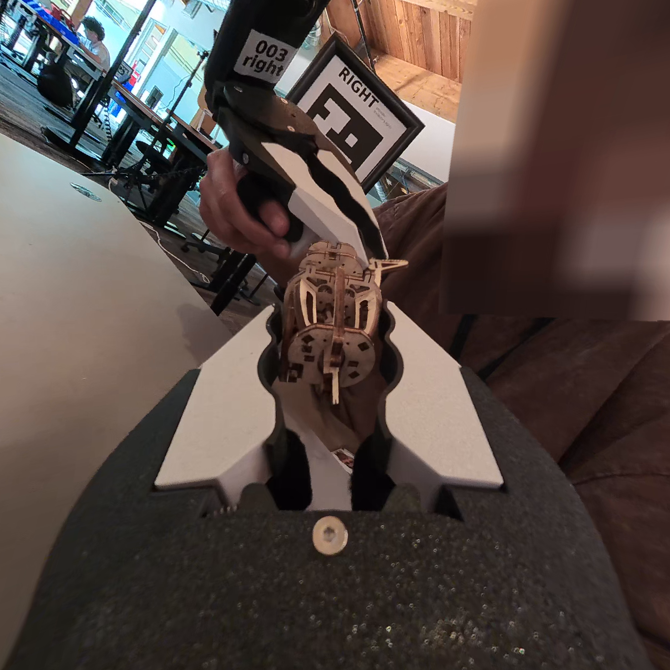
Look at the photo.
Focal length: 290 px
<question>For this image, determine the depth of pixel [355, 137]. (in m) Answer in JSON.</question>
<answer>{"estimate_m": 0.593}</answer>
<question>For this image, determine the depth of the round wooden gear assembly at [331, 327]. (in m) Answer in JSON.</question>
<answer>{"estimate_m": 0.102}</answer>
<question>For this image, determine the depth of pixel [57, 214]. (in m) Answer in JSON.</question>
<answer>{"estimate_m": 0.298}</answer>
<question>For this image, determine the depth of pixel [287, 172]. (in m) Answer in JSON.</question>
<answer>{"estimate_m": 0.180}</answer>
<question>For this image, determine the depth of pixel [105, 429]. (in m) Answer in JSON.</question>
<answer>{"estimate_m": 0.152}</answer>
